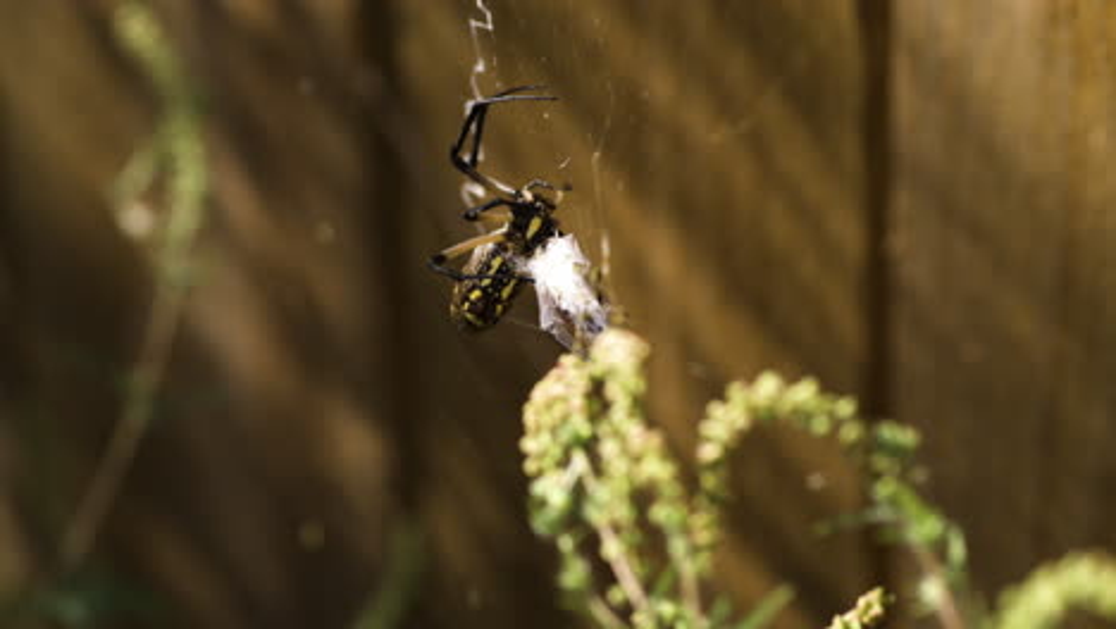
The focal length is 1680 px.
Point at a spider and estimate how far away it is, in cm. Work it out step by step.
Location: (506, 234)
Edges: (485, 327), (511, 89)
Size in pixels = √((511 - 485)² + (327 - 89)²) = 239 px
Real size ≈ 4.2 cm
Distance from the camera = focal length × real size / size in pixels = 1680 × 4.2 / 239 = 29.5 cm
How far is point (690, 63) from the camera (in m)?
0.340
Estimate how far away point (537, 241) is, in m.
0.292
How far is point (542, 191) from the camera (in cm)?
28.4
